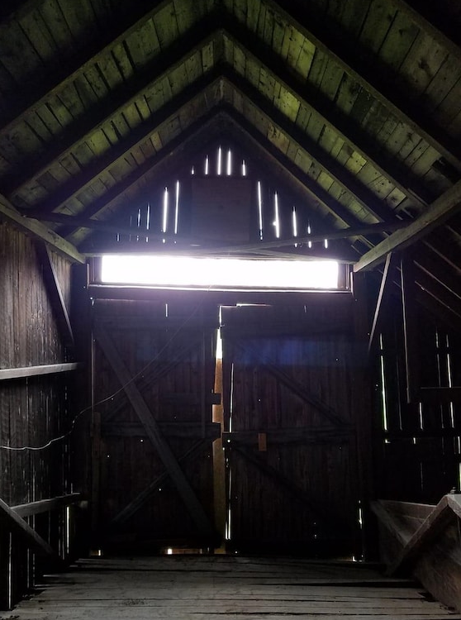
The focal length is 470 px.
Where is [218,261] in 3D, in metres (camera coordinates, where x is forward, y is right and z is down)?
(6.44, -0.16, -0.66)

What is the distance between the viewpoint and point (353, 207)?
215 inches

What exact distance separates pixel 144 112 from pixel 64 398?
346 cm

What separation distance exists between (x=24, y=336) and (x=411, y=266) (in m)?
4.07

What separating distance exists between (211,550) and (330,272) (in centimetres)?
404

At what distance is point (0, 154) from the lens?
3823 mm

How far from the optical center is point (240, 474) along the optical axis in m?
6.25

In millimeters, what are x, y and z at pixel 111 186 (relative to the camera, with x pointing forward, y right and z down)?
(5419, -1358, -1404)

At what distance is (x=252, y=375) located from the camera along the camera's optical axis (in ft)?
20.9

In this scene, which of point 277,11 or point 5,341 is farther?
point 5,341

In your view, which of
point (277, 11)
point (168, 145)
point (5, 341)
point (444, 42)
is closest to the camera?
point (444, 42)

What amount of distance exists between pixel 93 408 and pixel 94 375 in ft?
1.39

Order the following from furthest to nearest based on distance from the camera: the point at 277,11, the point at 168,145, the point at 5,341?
the point at 168,145 > the point at 5,341 > the point at 277,11

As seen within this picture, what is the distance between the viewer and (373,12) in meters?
3.32

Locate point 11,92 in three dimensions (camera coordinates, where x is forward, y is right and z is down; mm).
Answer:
(3507, -1600, -1593)

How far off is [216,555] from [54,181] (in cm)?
473

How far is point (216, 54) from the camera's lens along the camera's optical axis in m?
4.77

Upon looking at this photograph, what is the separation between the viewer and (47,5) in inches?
124

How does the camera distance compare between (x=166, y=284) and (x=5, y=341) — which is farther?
(x=166, y=284)

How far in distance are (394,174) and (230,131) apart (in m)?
2.55

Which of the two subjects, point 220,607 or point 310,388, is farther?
point 310,388

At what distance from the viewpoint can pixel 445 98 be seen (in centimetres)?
346

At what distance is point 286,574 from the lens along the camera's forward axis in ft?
15.6
